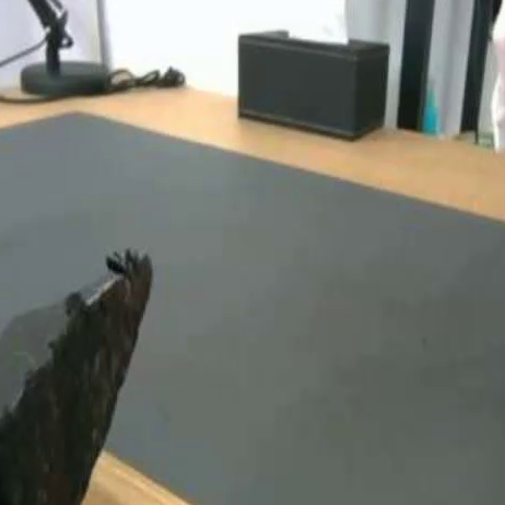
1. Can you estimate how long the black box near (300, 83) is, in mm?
223 mm
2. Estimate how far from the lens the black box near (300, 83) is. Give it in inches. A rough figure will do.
30 in
